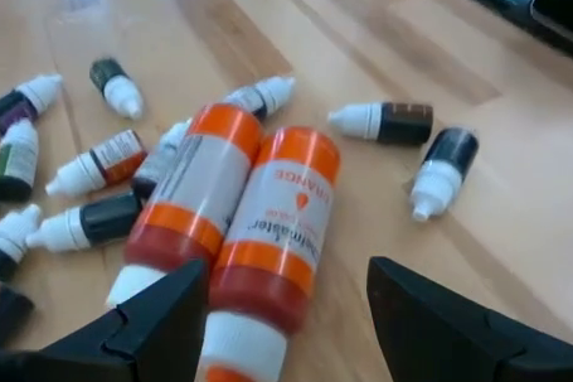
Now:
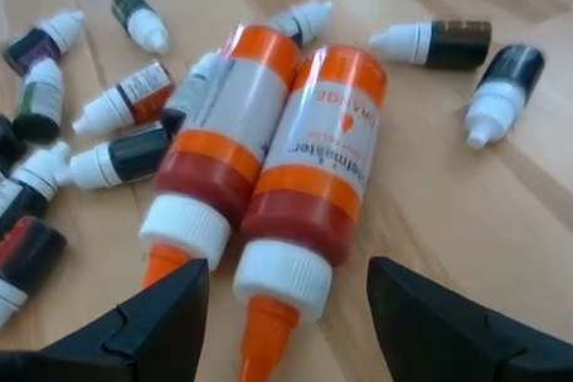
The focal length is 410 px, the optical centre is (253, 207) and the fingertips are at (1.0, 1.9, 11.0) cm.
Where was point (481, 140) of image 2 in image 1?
[424, 215]
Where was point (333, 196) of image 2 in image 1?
[287, 271]
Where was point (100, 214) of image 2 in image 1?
[68, 277]
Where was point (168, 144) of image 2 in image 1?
[137, 211]
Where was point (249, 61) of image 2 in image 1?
[216, 137]
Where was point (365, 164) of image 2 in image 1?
[319, 239]
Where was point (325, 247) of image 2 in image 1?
[280, 320]
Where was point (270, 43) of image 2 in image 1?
[235, 120]
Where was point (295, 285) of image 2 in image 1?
[251, 356]
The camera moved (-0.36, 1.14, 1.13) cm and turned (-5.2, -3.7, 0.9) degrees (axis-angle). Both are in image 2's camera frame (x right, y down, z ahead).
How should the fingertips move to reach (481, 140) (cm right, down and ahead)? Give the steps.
Same point in image 1: (424, 215)
Lens distortion: small
Corrected for the turn = (424, 215) rotated by (5.2, 3.7, -0.9) degrees = (456, 174)
Disparity in y = 174 - 140 = 34 px
Pixels from centre = 174 - 207 = -33 px
Depth = (focal length * move down - pixels from centre * move ahead) / disparity = (410 * 1.14 - (-33) * 1.13) / 34 = (467.4 - (-37.29)) / 34 = 504.69 / 34 = 14.8 cm
Right of the camera = (x - centre x) * depth / focal length = (481 - 253) * 14.8 / 410 = 8.2 cm
Down from the camera = (y - centre y) * depth / focal length = (140 - 207) * 14.8 / 410 = -2.4 cm
From the fingertips = (right, down, depth) - fingertips = (8.2, -2.4, 14.8) - (1.0, 1.9, 11.0) = (7.2, -4.3, 3.8) cm
Is that point where the fingertips would close? no
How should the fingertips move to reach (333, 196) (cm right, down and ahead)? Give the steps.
Same point in image 1: (287, 271)
Lens distortion: small
Corrected for the turn = (287, 271) rotated by (5.2, 3.7, -0.9) degrees = (314, 233)
Disparity in y = 233 - 196 = 37 px
Pixels from centre = 233 - 207 = 26 px
Depth = (focal length * move down - pixels from centre * move ahead) / disparity = (410 * 1.14 - 26 * 1.13) / 37 = (467.4 - 29.38) / 37 = 438.02 / 37 = 11.8 cm
Right of the camera = (x - centre x) * depth / focal length = (333 - 253) * 11.8 / 410 = 2.3 cm
Down from the camera = (y - centre y) * depth / focal length = (196 - 207) * 11.8 / 410 = -0.3 cm
From the fingertips = (right, down, depth) - fingertips = (2.3, -0.3, 11.8) - (1.0, 1.9, 11.0) = (1.3, -2.2, 0.8) cm
Is that point where the fingertips would close? no
